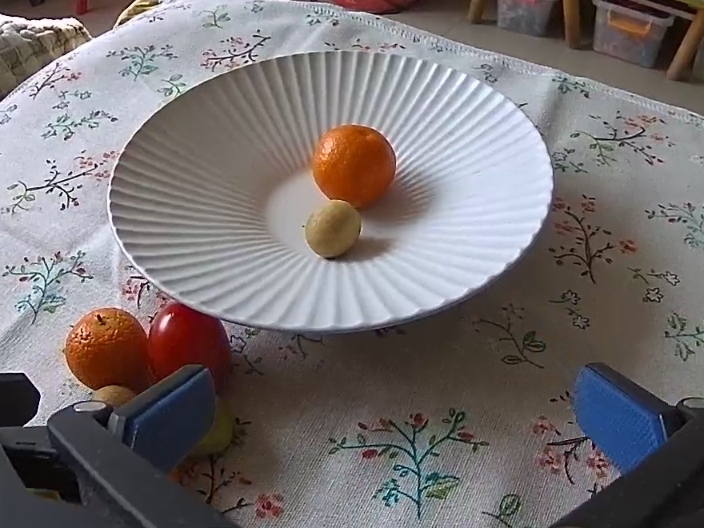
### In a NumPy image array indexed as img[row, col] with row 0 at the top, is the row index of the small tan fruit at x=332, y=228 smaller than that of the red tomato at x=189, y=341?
yes

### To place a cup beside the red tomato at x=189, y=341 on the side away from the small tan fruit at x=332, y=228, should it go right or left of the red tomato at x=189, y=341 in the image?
left

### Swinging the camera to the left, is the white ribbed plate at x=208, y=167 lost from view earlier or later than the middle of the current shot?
later

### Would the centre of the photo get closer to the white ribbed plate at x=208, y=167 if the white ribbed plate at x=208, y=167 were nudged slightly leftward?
no

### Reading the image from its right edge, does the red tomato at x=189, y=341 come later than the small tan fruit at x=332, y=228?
yes

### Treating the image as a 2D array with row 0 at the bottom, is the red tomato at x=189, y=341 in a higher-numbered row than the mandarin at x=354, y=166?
no

